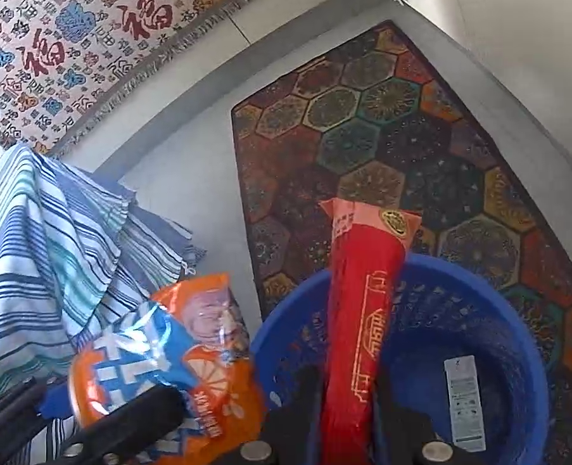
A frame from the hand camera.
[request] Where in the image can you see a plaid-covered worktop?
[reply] I don't see a plaid-covered worktop.
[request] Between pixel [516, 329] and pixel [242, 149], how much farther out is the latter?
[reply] 63.7 cm
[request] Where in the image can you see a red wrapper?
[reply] [360, 315]
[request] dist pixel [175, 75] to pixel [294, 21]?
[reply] 31.7 cm
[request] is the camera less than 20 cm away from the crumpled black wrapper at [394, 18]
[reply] There isn't a crumpled black wrapper in this view.
